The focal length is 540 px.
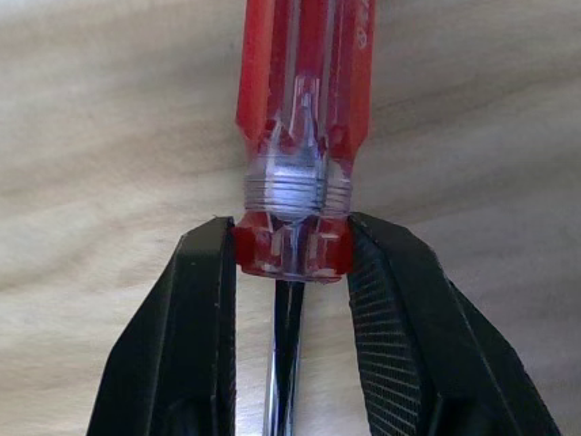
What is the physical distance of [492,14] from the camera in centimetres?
11.9

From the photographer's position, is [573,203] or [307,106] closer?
[307,106]

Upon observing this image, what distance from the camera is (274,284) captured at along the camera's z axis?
11.4 centimetres

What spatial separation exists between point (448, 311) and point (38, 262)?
94 mm

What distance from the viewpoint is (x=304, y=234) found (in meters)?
0.093

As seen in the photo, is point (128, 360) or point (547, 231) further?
point (547, 231)

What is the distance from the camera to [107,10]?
0.123 m

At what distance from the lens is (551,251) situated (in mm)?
117

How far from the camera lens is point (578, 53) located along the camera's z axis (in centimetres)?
11.9

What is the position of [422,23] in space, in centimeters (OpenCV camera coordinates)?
(2.9, -4.3, 11.9)

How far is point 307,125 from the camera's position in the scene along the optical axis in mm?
92

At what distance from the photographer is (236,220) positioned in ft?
0.392

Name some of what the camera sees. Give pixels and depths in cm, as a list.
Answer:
- slim red-handled screwdriver (307, 19): 9.2 cm

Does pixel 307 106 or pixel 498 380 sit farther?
pixel 307 106

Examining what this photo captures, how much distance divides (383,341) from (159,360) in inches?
1.23

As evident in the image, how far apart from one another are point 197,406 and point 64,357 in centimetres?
7.4

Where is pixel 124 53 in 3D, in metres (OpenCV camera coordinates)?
(-0.040, -0.039, 0.122)

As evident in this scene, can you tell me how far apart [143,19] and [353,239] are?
7.4 centimetres
